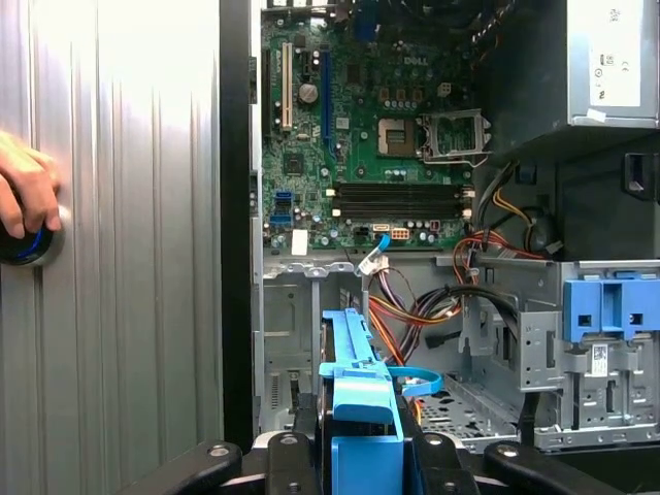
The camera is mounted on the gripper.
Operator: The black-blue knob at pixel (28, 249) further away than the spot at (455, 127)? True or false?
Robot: False.
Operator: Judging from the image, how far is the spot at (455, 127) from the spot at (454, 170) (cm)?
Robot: The distance from the spot at (455, 127) to the spot at (454, 170) is 4.7 centimeters.
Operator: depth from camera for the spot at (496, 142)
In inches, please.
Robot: From the viewpoint of this photo, the spot at (496, 142) is 16.2 inches away.
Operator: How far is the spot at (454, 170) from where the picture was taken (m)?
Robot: The z-distance from the camera to the spot at (454, 170) is 0.443 meters.
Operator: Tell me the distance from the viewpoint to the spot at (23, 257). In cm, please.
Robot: Measured from the camera, the spot at (23, 257) is 38.6 centimeters away.
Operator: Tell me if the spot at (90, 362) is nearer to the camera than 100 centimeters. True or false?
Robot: True.
